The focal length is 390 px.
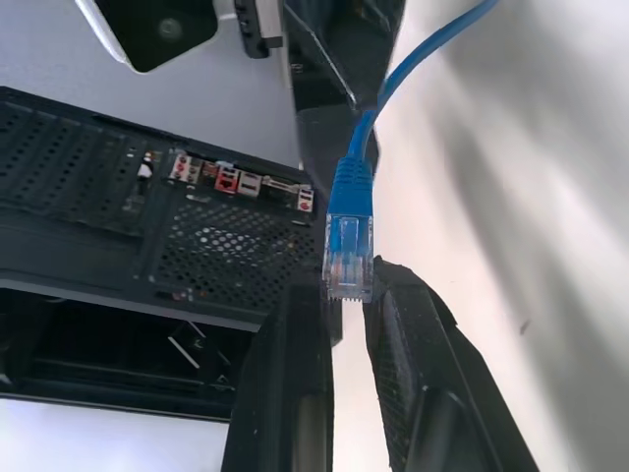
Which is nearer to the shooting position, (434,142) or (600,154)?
(600,154)

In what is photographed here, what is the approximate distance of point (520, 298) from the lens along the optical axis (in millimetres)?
148

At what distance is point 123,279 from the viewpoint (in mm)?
297

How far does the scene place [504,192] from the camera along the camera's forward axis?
0.162 meters

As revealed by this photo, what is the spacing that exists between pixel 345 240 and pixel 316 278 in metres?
0.012

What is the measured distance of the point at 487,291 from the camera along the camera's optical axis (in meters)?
0.165

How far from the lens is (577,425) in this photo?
119mm

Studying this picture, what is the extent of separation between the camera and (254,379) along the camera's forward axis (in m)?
0.064

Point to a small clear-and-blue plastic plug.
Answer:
(348, 246)

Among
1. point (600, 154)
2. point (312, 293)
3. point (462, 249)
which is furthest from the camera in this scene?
point (462, 249)

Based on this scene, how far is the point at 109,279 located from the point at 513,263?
27.6 cm

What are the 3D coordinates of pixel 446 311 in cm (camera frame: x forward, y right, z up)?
(7.4, 2.5, -1.4)

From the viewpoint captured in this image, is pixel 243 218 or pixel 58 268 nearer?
pixel 58 268

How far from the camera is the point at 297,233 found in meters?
0.382

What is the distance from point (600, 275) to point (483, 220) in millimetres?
61

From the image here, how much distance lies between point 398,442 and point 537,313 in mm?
97

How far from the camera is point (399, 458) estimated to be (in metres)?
0.068

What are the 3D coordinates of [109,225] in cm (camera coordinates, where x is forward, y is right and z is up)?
(32.3, -17.2, 1.1)
